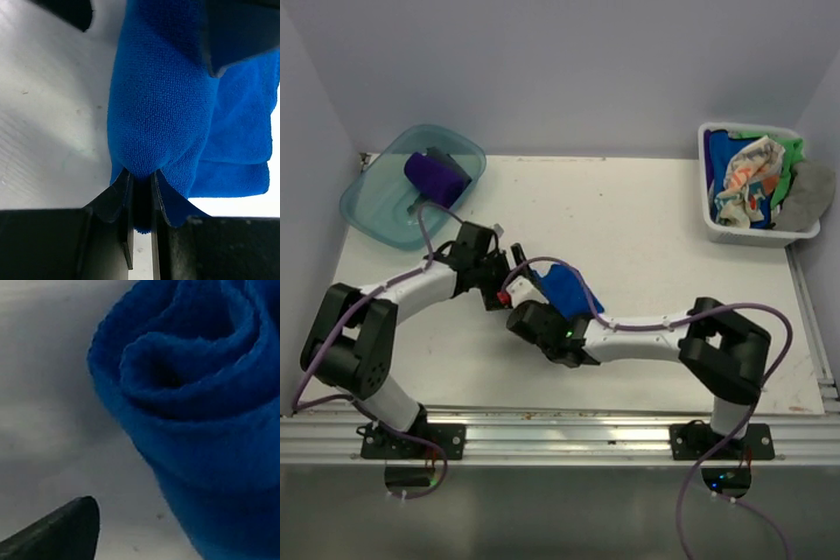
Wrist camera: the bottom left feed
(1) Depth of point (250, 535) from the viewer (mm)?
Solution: 142 mm
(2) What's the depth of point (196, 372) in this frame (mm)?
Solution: 123 mm
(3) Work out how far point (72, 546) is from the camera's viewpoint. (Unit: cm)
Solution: 13.3 cm
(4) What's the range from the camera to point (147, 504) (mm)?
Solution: 199 mm
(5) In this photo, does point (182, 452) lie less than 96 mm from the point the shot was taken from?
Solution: No
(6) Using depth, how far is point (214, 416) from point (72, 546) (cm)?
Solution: 4.7 cm
